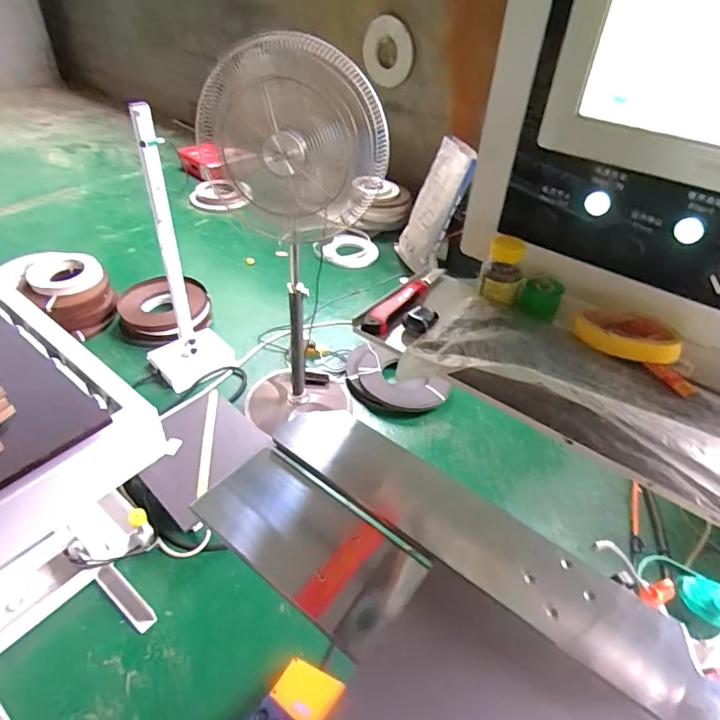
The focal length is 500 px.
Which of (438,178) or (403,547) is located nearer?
(403,547)

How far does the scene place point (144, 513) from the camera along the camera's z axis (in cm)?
149.4

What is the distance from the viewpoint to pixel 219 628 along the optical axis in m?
1.394

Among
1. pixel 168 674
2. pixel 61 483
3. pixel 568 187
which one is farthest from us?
pixel 168 674

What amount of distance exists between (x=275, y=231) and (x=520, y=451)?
1159mm

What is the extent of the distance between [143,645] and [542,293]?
136.9 centimetres

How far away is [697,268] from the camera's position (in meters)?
0.632

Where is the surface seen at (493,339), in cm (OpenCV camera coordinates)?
(17.3, -2.7, 65.0)

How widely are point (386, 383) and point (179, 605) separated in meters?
1.104

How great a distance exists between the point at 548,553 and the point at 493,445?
1.293 m

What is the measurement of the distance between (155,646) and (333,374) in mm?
1137

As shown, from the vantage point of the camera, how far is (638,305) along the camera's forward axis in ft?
2.319

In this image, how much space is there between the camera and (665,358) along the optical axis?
24.12 inches

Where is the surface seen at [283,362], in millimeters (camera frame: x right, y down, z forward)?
(-318, 10, 2100)

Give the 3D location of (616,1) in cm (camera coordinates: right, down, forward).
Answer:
(28.5, -39.8, 55.8)

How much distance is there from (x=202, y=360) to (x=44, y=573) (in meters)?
0.935

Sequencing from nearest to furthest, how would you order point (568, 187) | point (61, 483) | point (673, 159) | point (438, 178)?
point (673, 159) < point (568, 187) < point (61, 483) < point (438, 178)

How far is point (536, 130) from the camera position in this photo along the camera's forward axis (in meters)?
0.674

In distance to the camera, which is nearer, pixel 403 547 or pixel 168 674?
pixel 403 547

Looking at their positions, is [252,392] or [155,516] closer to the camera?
[155,516]

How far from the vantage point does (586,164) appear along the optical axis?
668mm

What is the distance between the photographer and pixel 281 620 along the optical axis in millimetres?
1404

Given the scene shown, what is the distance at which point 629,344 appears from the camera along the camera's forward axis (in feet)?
2.047
